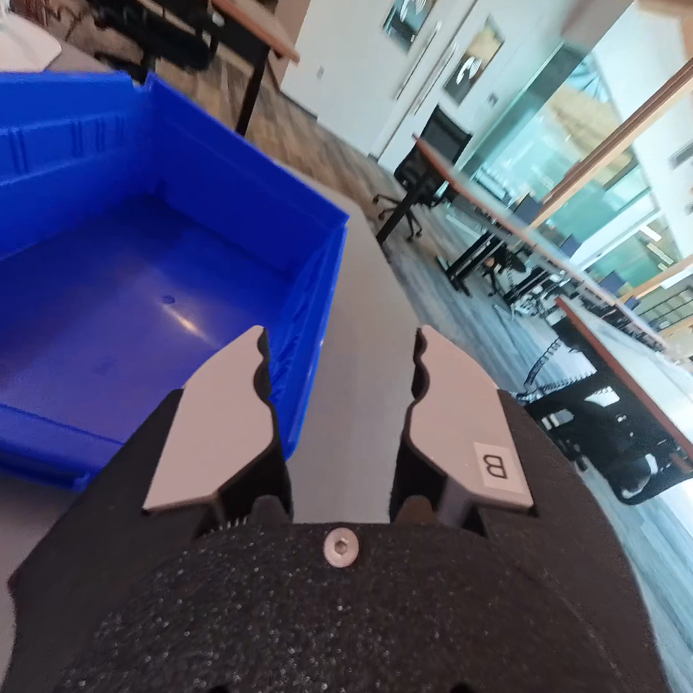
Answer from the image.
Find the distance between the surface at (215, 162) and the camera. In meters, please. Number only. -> 0.300
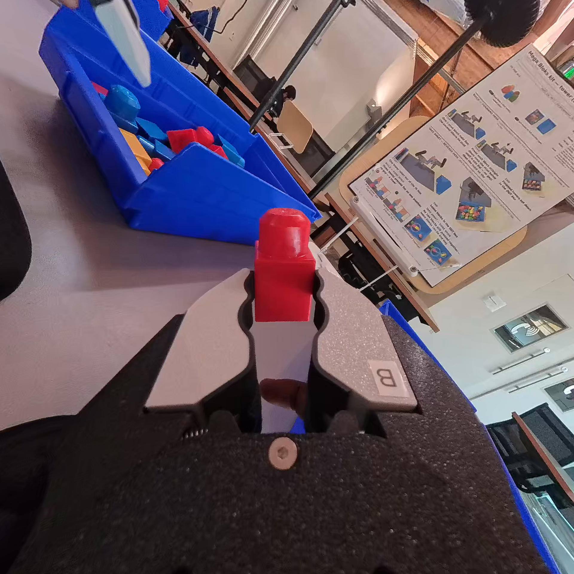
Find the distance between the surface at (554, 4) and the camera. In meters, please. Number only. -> 2.134
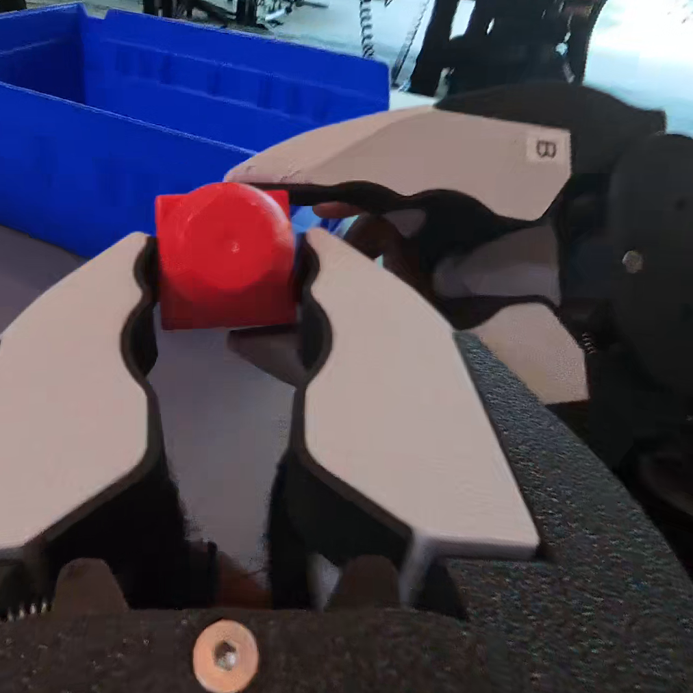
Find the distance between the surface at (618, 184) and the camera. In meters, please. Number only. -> 0.161
